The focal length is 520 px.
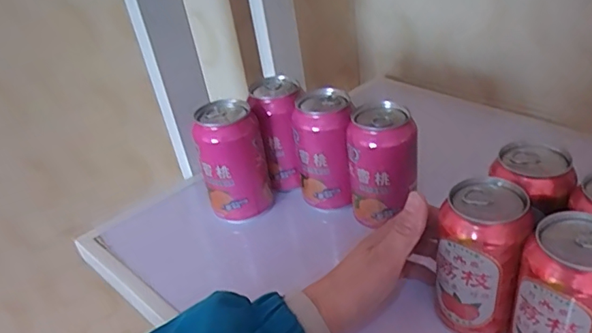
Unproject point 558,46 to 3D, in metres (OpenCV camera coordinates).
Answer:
(0.312, -0.143, 0.597)

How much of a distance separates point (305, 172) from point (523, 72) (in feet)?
1.076

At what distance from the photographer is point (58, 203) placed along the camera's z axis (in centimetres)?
80.9

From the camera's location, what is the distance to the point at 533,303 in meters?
0.302

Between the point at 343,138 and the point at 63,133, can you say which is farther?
the point at 63,133

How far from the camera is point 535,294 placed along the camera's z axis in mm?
299

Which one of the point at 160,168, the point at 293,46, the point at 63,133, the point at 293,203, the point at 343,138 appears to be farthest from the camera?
the point at 160,168

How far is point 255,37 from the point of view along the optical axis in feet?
2.112

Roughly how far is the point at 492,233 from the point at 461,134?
0.331 meters

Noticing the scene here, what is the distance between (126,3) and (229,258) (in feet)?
0.994

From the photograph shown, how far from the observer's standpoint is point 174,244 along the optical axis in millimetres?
607

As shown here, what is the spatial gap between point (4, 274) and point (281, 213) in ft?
1.616

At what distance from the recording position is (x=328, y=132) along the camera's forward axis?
1.578 ft

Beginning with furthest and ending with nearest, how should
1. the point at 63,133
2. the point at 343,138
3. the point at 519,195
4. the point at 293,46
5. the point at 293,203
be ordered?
the point at 63,133
the point at 293,46
the point at 293,203
the point at 343,138
the point at 519,195

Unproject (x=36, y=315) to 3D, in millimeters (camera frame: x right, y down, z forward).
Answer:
(-421, 244, 876)

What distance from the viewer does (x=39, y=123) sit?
75.5cm

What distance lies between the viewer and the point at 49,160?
2.579 ft

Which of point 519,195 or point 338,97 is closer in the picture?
point 519,195

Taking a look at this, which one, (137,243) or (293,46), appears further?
(293,46)

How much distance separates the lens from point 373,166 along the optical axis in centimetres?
45.1

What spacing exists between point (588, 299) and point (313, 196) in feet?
0.928

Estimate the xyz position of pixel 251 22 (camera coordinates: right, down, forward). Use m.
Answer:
(-0.051, -0.170, 0.636)

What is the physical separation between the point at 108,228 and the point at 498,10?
52.0 centimetres
